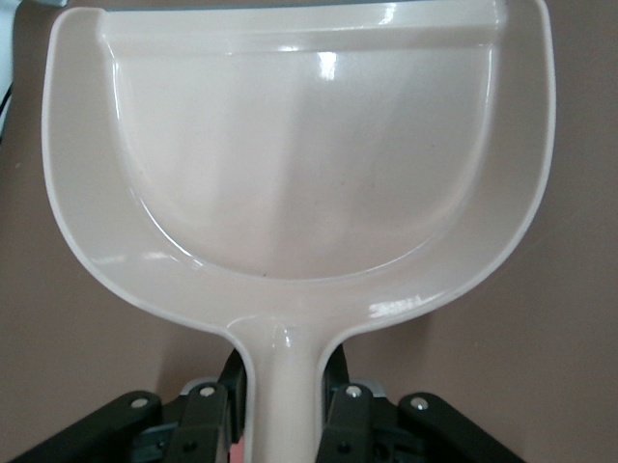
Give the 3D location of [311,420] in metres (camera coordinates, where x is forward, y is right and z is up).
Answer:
(0.134, 0.000, -0.066)

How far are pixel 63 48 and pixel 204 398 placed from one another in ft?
0.60

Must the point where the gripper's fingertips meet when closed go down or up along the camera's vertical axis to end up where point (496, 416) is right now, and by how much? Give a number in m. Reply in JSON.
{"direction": "down", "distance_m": 0.099}

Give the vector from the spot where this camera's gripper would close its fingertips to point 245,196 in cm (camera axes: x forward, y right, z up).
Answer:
(3.7, -2.5, 8.3)

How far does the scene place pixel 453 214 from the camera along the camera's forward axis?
191 millimetres

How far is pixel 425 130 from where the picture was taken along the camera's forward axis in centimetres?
19.7

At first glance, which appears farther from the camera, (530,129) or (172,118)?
(172,118)

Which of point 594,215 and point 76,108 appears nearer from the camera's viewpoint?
point 76,108

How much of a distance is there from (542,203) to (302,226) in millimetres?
261

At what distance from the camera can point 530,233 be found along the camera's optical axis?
341 mm

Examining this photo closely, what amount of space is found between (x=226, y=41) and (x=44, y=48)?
29.2 cm

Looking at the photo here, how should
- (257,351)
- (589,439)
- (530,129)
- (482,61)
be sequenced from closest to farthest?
(257,351)
(530,129)
(482,61)
(589,439)

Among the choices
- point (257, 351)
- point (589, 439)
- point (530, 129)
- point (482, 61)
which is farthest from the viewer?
point (589, 439)

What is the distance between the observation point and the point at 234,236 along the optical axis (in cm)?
20.0

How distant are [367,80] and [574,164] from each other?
25.7 centimetres

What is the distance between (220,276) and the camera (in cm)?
19.2

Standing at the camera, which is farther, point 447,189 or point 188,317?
point 447,189

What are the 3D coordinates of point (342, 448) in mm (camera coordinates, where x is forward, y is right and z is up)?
(86, 7, -49)

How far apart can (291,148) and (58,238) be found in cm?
28.6

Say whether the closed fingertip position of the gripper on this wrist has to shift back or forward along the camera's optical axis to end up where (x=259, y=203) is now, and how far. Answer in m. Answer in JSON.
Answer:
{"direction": "forward", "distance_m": 0.037}

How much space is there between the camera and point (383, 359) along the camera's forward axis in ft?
1.11

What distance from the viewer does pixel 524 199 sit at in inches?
6.15

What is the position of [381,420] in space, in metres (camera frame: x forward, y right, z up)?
(0.111, 0.021, -0.055)

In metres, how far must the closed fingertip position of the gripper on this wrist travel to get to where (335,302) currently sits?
0.04

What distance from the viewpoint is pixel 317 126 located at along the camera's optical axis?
0.20 meters

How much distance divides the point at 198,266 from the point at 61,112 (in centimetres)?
9.7

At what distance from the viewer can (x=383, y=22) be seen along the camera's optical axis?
19.4 centimetres
